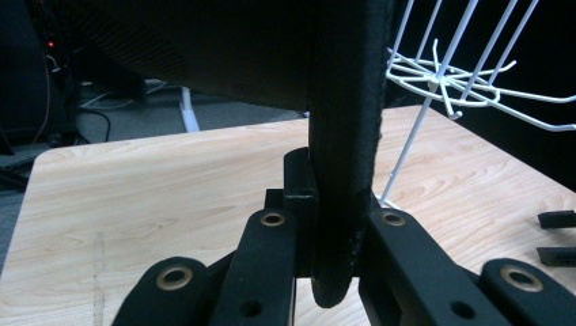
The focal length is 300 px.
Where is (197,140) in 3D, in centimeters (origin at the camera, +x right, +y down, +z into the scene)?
(-15.2, -3.8, 49.5)

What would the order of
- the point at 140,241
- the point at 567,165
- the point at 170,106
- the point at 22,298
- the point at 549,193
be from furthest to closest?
the point at 170,106
the point at 567,165
the point at 549,193
the point at 140,241
the point at 22,298

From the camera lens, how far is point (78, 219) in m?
0.337

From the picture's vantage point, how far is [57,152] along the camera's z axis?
42.7 centimetres

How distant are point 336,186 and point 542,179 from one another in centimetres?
65.4

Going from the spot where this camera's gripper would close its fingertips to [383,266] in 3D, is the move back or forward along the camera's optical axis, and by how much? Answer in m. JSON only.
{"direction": "back", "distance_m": 0.046}

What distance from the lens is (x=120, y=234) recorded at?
32.7cm

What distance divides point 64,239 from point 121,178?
10.6 centimetres

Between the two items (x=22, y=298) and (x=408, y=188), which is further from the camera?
(x=408, y=188)

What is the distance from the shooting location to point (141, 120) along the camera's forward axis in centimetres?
165.0

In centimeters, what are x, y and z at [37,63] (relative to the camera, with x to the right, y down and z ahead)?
(-99.6, -39.8, 116.2)

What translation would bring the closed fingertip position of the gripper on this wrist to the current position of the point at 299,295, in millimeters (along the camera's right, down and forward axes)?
(2, 127, 185)

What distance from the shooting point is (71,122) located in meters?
1.379

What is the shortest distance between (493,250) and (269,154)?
1.123 ft

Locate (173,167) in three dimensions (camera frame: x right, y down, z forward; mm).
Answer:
(-168, 6, 430)

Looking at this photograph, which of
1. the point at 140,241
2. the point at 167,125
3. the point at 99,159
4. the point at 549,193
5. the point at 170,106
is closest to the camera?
the point at 140,241

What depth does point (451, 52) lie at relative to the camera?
9.88 inches

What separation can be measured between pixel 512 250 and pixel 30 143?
5.654 feet

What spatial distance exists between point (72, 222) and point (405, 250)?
38.4cm

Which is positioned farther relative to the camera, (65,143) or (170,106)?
(170,106)

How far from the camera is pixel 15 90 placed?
117.9 centimetres

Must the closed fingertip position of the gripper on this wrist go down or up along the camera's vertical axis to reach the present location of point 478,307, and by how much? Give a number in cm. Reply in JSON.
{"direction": "down", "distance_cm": 1.7}

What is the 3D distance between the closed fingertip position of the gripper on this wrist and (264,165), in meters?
0.352

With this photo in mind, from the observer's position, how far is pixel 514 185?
0.509m

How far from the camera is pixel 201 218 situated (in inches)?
14.27

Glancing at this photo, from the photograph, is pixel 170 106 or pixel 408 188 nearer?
pixel 408 188

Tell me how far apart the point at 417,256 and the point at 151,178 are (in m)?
0.407
